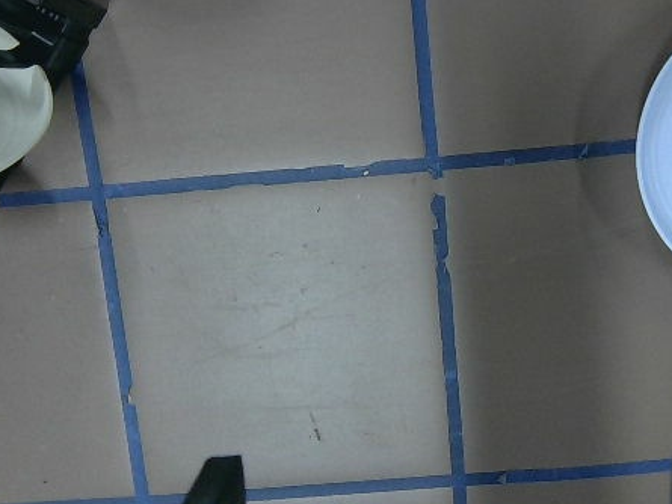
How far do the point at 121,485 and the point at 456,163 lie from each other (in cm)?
35.2

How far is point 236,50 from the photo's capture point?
48.4 centimetres

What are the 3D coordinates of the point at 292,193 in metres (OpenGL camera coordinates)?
(-0.031, 0.041, -0.500)

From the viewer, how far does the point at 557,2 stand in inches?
17.83

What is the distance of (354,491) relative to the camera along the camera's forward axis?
1.774 feet

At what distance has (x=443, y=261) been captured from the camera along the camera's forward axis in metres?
0.497

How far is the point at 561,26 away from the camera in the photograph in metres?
0.456

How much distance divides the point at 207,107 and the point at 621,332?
1.100ft

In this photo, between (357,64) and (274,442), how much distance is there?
11.25 inches

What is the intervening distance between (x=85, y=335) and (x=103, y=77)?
7.42 inches

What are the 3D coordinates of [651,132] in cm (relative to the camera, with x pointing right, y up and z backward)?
(21.0, 8.0, -44.8)

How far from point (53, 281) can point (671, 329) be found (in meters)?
0.449

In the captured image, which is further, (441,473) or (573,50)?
(441,473)

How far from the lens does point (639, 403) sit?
0.502 metres

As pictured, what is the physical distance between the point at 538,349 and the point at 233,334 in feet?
0.732

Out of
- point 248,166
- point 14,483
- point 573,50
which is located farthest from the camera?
point 14,483

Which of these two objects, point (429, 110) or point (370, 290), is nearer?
point (429, 110)

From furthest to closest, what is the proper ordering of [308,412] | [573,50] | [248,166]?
[308,412] → [248,166] → [573,50]

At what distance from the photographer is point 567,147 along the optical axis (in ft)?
1.547

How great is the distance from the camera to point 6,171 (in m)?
0.514

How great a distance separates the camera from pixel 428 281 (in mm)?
502

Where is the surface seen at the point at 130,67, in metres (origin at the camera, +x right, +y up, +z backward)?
(-0.142, 0.128, -0.494)
